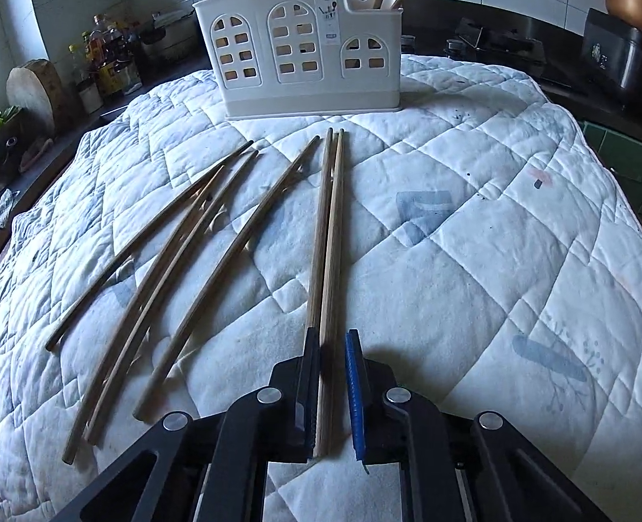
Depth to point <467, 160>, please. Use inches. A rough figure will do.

Depth: 8 inches.

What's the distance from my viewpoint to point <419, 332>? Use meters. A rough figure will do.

Somewhere near 0.13 meters.

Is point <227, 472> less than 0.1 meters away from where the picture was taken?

Yes.

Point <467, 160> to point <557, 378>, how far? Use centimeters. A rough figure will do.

I get 17 centimeters.

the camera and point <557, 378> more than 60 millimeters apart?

Yes.

